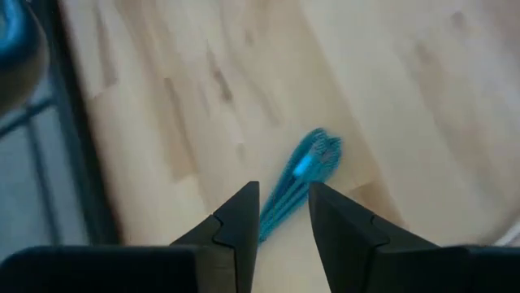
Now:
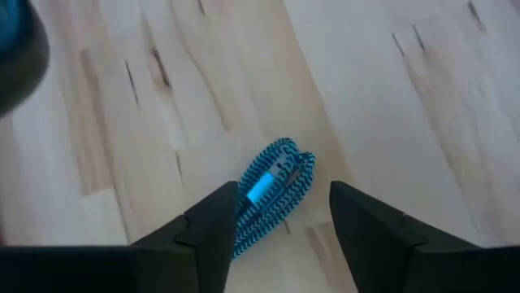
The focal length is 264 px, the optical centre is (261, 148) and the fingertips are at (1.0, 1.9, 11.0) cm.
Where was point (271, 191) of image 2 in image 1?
[311, 167]
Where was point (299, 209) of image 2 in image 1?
[334, 178]
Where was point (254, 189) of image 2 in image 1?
[298, 166]
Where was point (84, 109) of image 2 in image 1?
[169, 120]
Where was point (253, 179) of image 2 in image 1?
[297, 159]
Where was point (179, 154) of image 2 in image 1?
[242, 145]
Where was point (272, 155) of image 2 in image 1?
[309, 141]
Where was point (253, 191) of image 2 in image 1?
[297, 168]
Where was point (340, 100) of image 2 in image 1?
[361, 96]
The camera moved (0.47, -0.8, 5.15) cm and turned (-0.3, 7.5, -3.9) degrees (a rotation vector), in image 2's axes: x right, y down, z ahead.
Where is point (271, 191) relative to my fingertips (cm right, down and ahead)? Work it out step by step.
Match in image 1: (311, 167)
Lens distortion: small
With the camera's turn undone = (311, 167) rotated by (0.3, -7.5, 3.9) degrees = (275, 167)
Shift in y = 167 - 191 = -24 px
Pixels from centre = 167 - 148 = 19 px
Depth = (focal length * move down - pixels from centre * move ahead) / shift = (264 * (-0.8) - 19 * 5.15) / (-24) = (-211.2 - 97.85) / (-24) = -309.05 / (-24) = 12.9 cm
Right of the camera = (x - centre x) * depth / focal length = (271 - 261) * 12.9 / 264 = 0.5 cm
Down from the camera = (y - centre y) * depth / focal length = (191 - 148) * 12.9 / 264 = 2.1 cm
From the fingertips = (right, down, depth) - fingertips = (0.5, 2.1, 12.9) - (1.0, 1.9, 11.0) = (-0.5, 0.2, 1.9) cm
Would the fingertips close on that exact spot? no
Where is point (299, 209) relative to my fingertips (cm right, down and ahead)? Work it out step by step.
Match in image 1: (334, 178)
Lens distortion: small
With the camera's turn undone = (334, 178) rotated by (0.3, -7.5, 3.9) degrees = (296, 179)
Shift in y = 179 - 209 = -30 px
Pixels from centre = 179 - 148 = 31 px
Depth = (focal length * move down - pixels from centre * move ahead) / shift = (264 * (-0.8) - 31 * 5.15) / (-30) = (-211.2 - 159.65) / (-30) = -370.85 / (-30) = 12.4 cm
Right of the camera = (x - centre x) * depth / focal length = (299 - 261) * 12.4 / 264 = 1.8 cm
Down from the camera = (y - centre y) * depth / focal length = (209 - 148) * 12.4 / 264 = 2.9 cm
From the fingertips = (right, down, depth) - fingertips = (1.8, 2.9, 12.4) - (1.0, 1.9, 11.0) = (0.8, 1.0, 1.4) cm
Would the fingertips close on that exact spot? maybe
